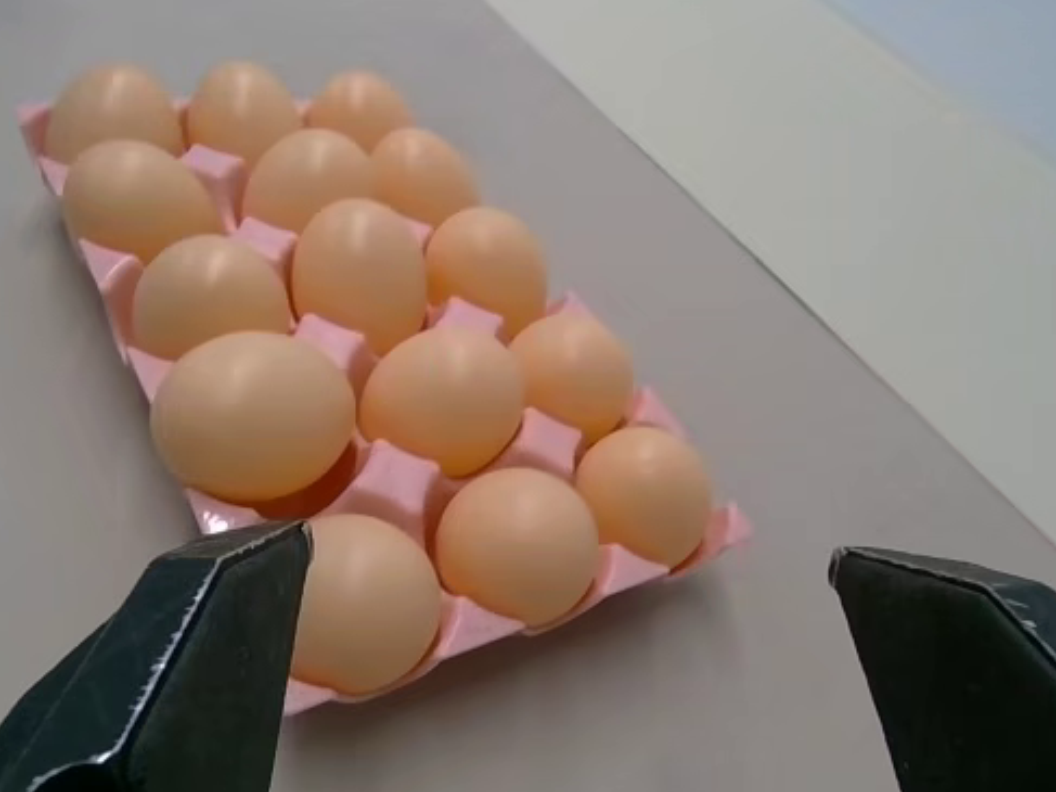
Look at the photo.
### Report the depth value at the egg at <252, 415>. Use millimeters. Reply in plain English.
The egg at <252, 415> has a depth from the camera of 192 millimeters.

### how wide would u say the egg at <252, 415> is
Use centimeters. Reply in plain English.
The span of the egg at <252, 415> from edge to edge is 4.6 centimeters.

